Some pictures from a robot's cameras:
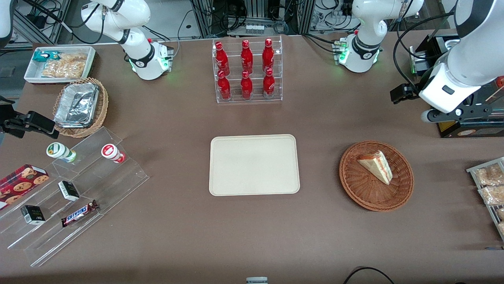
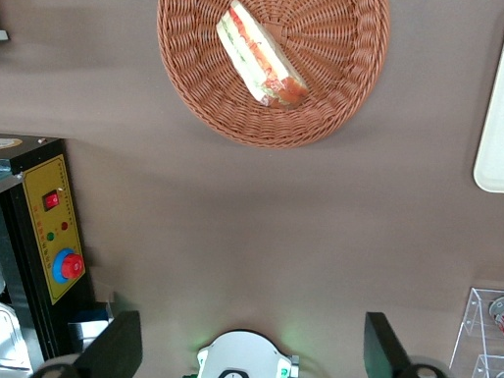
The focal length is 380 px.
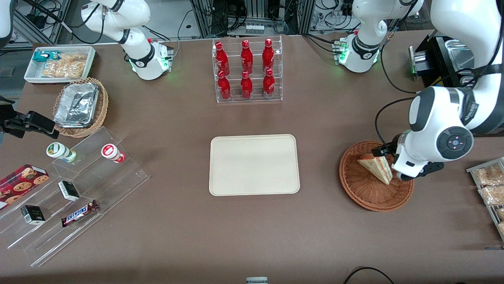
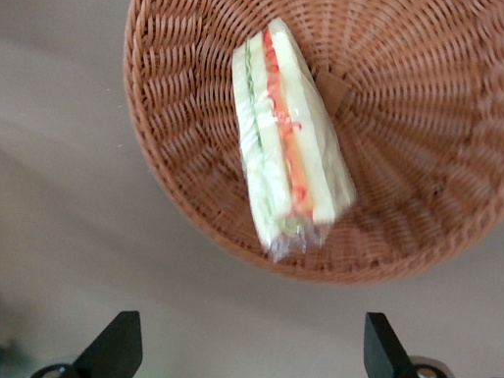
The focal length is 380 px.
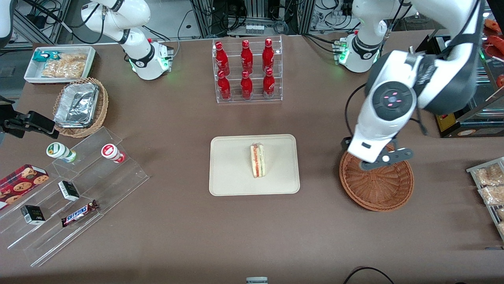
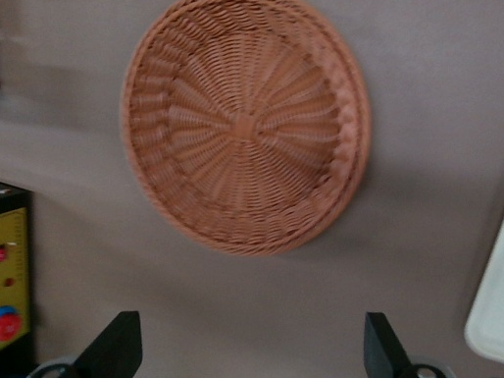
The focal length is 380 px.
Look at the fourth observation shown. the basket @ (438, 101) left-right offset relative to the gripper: right by 127 mm
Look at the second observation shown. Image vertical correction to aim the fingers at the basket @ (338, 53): up
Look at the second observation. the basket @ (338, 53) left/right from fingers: right by 89 mm
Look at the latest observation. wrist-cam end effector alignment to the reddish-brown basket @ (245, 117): left by 32 mm and up by 96 mm
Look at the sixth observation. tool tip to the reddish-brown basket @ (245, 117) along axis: 309 mm
